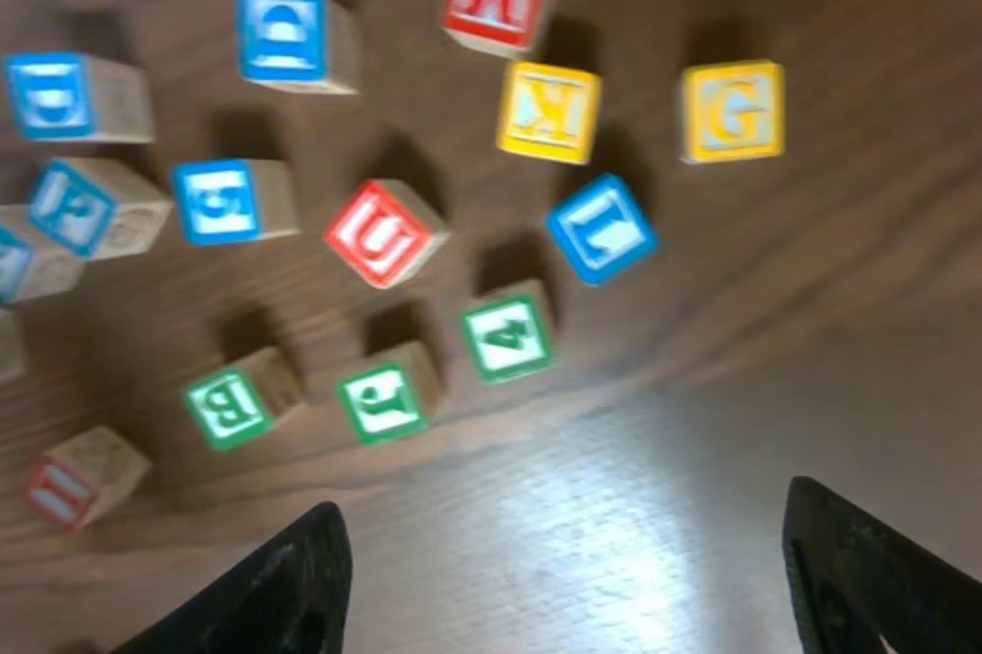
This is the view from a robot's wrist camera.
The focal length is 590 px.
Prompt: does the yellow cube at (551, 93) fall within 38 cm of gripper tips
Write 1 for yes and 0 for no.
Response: 1

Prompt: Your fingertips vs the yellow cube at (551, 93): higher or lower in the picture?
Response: Lower.

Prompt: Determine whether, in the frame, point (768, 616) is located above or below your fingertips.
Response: Below.

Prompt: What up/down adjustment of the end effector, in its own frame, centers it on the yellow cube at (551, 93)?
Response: Up by 5.9 cm.

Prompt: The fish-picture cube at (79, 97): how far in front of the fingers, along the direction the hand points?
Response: 16.1 cm.

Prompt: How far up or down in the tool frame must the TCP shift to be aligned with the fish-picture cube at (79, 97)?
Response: Up by 5.8 cm.

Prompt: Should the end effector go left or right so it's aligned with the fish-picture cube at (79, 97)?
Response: Left.

